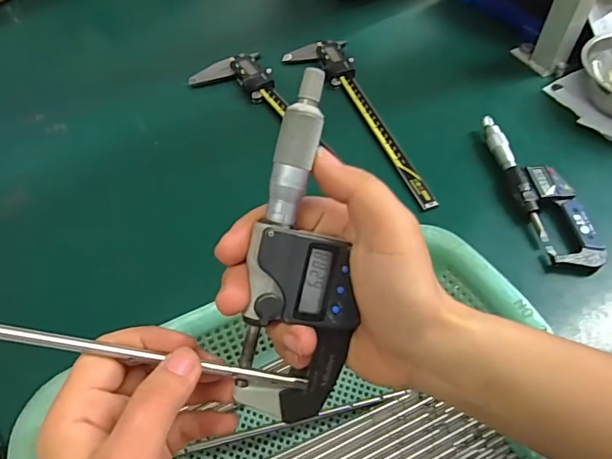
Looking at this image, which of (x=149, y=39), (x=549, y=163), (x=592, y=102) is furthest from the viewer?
(x=149, y=39)

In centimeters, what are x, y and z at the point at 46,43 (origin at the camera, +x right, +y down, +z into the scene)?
(-35.5, -25.4, 67.3)

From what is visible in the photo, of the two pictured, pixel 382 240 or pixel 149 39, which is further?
pixel 149 39

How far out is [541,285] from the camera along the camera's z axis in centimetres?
39.2

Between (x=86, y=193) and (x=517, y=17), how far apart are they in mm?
571

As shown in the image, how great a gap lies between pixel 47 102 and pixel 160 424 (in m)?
0.502

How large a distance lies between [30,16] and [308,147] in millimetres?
673

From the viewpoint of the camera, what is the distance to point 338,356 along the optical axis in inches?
9.01

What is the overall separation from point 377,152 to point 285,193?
0.295 meters

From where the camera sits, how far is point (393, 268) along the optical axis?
7.48 inches

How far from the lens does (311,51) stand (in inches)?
23.18

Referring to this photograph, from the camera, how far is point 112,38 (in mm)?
691

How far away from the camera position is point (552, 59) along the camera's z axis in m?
0.545

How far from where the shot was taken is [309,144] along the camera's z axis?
0.689 ft

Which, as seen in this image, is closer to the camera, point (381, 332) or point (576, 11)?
point (381, 332)

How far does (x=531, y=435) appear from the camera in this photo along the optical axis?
215 millimetres

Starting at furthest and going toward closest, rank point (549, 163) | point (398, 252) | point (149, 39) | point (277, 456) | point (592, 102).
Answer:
point (149, 39) → point (592, 102) → point (549, 163) → point (277, 456) → point (398, 252)

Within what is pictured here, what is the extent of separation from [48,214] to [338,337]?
1.187ft

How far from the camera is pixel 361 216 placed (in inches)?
7.96

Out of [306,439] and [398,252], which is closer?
[398,252]

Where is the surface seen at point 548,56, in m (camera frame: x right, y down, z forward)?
(0.286, -0.204, 0.544)

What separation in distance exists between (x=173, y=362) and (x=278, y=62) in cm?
46.7

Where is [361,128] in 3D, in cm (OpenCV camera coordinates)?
(6.0, -10.9, 51.0)
